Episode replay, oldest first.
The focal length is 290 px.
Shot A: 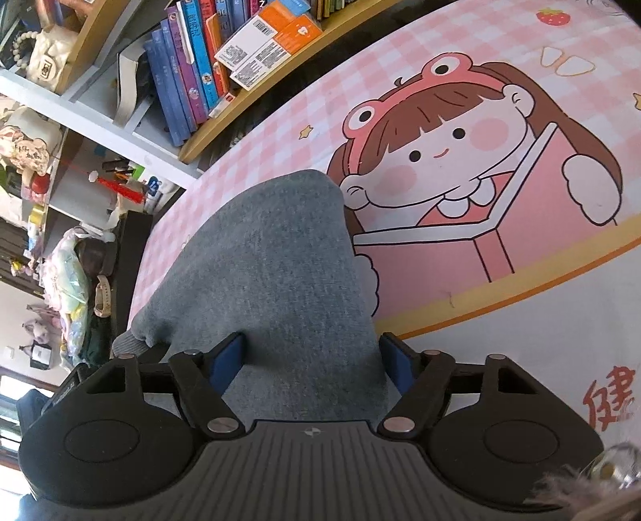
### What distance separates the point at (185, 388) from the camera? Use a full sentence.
The distance from the camera to the point at (185, 388) comes out to 0.068m.

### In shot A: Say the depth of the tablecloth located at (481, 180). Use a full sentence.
The tablecloth located at (481, 180) has a depth from the camera of 0.150m.

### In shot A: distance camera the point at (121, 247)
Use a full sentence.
The camera sees the point at (121, 247) at a depth of 0.554m.

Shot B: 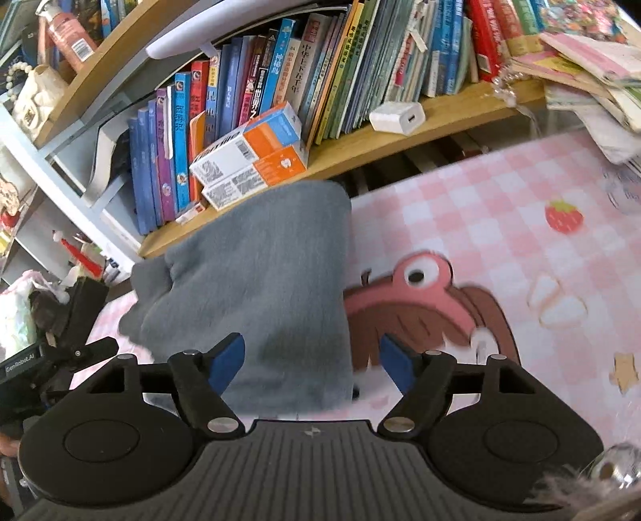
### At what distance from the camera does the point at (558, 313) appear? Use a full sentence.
The point at (558, 313) has a depth from the camera of 0.145m.

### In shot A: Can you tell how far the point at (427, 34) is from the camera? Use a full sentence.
The point at (427, 34) sits 0.226m from the camera.

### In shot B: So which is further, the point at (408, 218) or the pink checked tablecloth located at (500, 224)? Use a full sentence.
Looking at the point at (408, 218) and the pink checked tablecloth located at (500, 224), the one further back is the point at (408, 218).

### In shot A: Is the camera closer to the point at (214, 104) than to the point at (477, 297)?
no

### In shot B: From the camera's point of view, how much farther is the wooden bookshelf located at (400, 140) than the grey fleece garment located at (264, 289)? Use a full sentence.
The wooden bookshelf located at (400, 140) sits deeper in the scene than the grey fleece garment located at (264, 289), by 0.095m.

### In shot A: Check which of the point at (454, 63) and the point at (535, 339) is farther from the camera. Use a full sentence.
Of the point at (454, 63) and the point at (535, 339), the one with the larger depth is the point at (454, 63).

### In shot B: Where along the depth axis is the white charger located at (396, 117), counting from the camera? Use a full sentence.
The white charger located at (396, 117) lies at roughly 0.282m from the camera.

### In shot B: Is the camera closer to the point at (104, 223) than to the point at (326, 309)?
no

